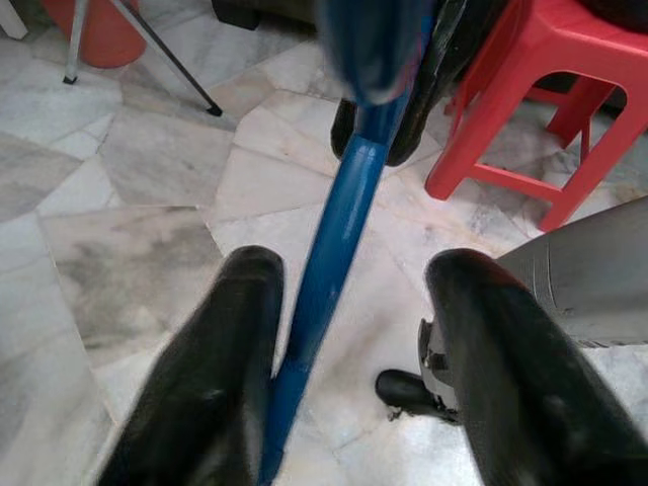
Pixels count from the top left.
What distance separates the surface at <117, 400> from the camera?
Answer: The surface at <117, 400> sits about 0.717 metres away.
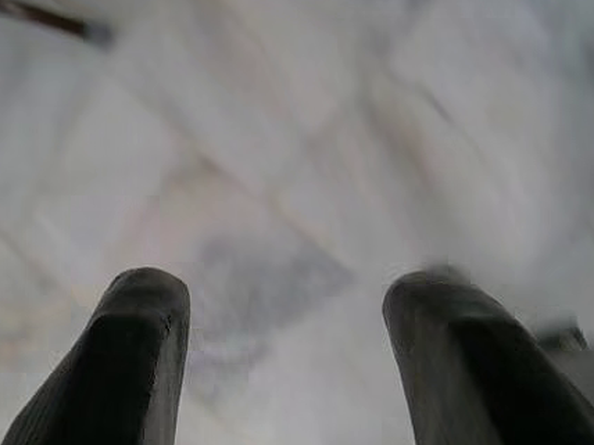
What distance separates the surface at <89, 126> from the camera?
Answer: The surface at <89, 126> sits about 0.754 metres away.
